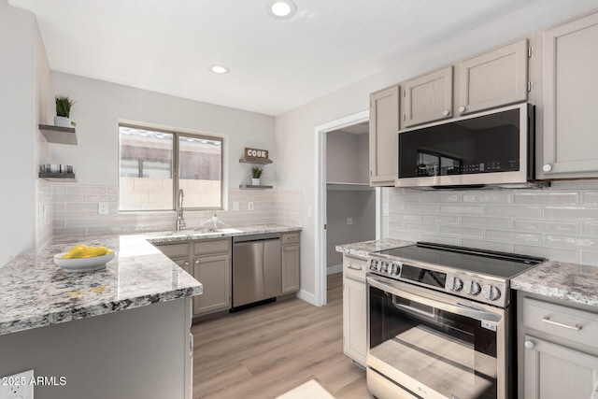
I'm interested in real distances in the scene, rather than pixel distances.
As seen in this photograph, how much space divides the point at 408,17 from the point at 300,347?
273 centimetres

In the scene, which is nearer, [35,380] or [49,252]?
[35,380]

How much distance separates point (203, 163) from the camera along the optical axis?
3.83 metres

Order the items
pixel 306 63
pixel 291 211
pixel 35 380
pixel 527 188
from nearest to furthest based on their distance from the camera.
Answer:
pixel 35 380 → pixel 527 188 → pixel 306 63 → pixel 291 211

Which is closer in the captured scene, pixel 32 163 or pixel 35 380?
pixel 35 380

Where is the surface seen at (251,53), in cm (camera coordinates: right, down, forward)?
(-40, -124, 244)

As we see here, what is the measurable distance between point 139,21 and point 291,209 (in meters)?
2.59

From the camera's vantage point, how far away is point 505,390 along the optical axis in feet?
4.36

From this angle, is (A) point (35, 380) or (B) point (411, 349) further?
(B) point (411, 349)

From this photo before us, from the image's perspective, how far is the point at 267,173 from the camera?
4.25 m

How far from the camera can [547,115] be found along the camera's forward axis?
5.05ft

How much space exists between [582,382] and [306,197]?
9.30 ft

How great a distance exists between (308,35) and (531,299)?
7.05ft

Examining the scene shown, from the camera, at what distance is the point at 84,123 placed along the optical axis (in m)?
2.91

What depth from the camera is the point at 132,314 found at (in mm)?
1130

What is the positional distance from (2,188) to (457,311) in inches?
110

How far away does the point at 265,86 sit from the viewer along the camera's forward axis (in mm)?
3154

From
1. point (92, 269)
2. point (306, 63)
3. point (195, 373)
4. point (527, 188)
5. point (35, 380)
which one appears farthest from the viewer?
point (306, 63)

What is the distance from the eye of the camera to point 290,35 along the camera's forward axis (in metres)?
2.16

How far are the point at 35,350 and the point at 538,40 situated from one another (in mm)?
2678

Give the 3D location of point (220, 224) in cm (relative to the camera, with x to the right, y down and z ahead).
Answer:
(-103, 33, 377)

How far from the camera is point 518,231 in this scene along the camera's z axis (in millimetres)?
1885

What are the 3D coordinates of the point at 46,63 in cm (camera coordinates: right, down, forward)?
(-217, -117, 246)
